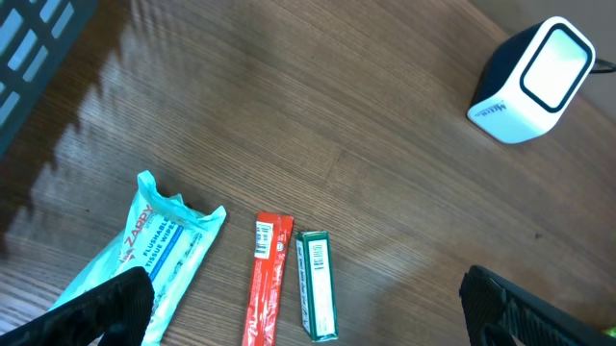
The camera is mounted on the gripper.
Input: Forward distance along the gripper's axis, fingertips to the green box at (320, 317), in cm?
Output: Roughly 11.9 centimetres
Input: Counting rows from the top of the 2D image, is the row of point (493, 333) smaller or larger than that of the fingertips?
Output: Larger
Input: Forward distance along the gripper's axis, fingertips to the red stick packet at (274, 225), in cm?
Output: Roughly 17.4 centimetres
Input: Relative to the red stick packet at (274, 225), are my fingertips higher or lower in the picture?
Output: Lower
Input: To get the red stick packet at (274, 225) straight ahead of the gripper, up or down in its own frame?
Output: Down
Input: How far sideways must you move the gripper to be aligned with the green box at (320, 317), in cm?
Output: 1.0 centimetres to the right
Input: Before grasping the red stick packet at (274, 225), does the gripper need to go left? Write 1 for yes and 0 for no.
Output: 1
